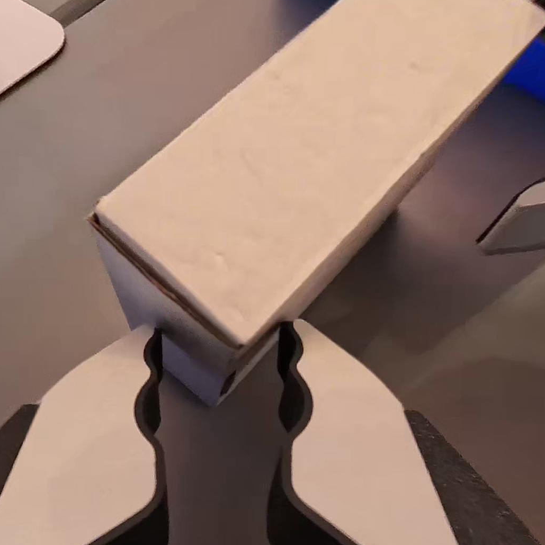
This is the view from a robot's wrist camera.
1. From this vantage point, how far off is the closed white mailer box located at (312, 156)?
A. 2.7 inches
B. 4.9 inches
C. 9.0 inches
B
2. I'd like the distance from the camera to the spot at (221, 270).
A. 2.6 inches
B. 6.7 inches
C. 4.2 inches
C
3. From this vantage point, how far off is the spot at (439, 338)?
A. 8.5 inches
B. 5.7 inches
A
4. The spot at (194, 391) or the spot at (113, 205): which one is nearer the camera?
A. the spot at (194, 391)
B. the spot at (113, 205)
B
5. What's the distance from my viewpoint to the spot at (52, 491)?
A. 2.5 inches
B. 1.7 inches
A
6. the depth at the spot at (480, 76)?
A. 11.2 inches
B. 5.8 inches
B
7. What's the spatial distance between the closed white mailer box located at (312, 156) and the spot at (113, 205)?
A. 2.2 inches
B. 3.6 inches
A
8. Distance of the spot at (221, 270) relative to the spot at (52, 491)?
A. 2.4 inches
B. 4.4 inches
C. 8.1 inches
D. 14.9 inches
A
